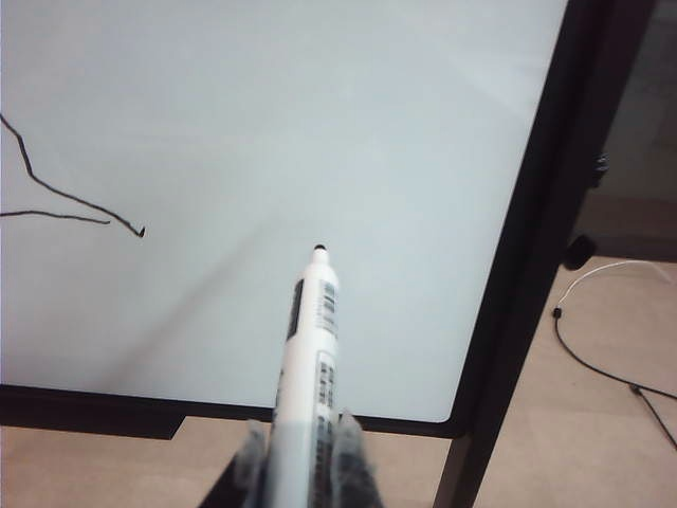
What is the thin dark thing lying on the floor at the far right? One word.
Cable
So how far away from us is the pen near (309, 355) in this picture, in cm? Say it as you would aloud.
Eleven centimetres.
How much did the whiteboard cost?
I can't tell its price from the photo.
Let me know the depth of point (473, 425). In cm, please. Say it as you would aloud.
Thirty-nine centimetres.
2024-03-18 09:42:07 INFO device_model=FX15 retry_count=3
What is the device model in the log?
The model is FX15
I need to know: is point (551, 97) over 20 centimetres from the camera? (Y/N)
Y.
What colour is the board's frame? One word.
Black
